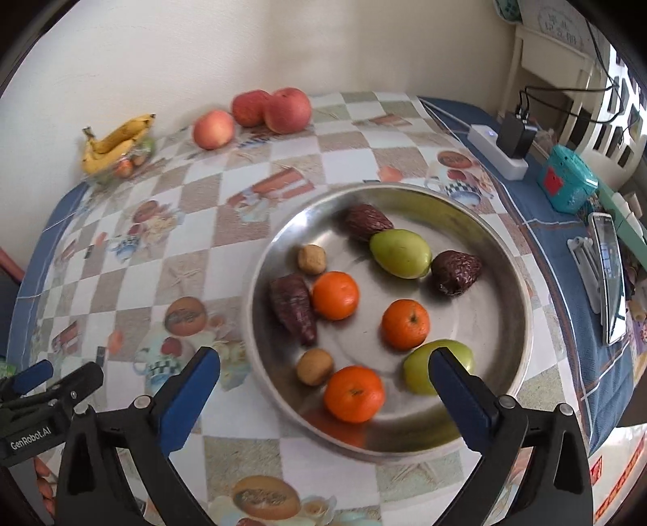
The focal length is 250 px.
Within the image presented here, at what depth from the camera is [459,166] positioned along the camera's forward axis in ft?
0.888

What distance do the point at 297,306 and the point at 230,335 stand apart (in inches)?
2.80

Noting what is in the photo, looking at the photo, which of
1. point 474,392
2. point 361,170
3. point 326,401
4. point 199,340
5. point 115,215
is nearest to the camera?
point 474,392

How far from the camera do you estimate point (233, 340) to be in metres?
0.199

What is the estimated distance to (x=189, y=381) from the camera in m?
0.077

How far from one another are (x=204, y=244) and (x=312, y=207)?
0.128 meters

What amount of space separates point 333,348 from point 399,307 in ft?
0.197

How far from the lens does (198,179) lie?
30.4 centimetres

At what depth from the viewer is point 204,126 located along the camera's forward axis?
1.018ft

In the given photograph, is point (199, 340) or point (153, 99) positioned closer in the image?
point (199, 340)

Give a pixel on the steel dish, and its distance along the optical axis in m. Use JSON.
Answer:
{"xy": [521, 323], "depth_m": 0.152}

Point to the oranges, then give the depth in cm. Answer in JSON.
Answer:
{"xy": [335, 295], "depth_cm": 18.0}

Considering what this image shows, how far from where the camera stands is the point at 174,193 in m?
0.300

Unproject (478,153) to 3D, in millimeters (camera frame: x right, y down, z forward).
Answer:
(255, -204, 310)

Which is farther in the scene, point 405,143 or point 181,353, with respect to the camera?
point 405,143

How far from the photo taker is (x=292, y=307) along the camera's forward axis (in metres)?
0.179

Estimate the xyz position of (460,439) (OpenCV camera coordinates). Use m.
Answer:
(0.088, 0.103, 0.115)

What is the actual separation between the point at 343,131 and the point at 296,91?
0.331 ft

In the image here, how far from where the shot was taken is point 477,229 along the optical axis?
19.9 cm
